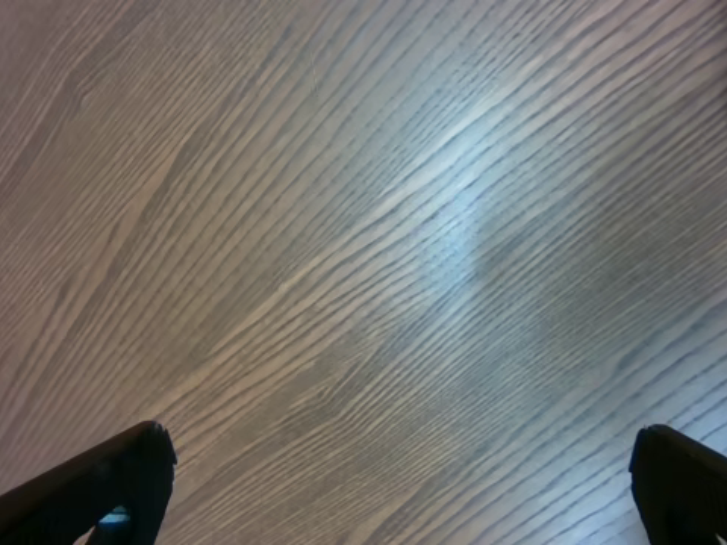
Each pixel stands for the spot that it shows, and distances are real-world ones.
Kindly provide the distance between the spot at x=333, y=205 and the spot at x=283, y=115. About 6.6 cm.
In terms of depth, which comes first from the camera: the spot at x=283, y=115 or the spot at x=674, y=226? The spot at x=674, y=226.
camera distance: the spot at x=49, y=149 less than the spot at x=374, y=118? Nope.
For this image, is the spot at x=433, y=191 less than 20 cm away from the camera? Nope.
